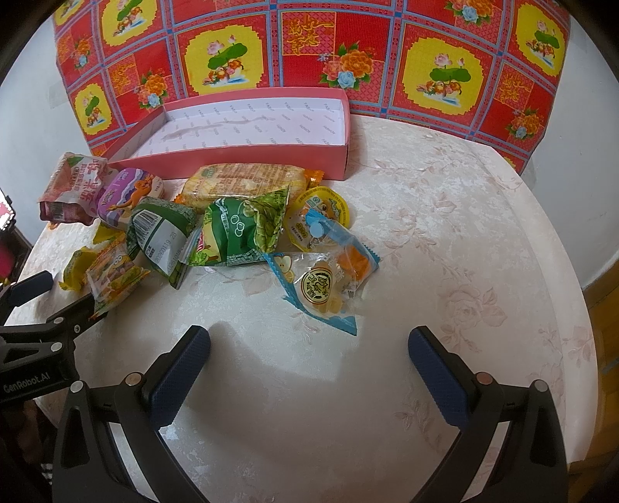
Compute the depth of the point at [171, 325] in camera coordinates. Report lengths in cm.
11.3 centimetres
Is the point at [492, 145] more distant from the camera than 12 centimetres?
Yep
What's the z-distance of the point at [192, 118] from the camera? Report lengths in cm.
27.4 centimetres
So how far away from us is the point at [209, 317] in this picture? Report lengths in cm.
11.7 centimetres
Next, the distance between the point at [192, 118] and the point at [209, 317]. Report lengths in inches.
12.2 inches
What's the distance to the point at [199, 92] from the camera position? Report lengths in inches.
10.1 inches
